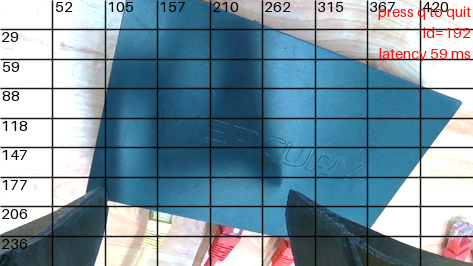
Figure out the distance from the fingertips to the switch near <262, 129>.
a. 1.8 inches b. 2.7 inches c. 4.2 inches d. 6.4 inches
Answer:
a.
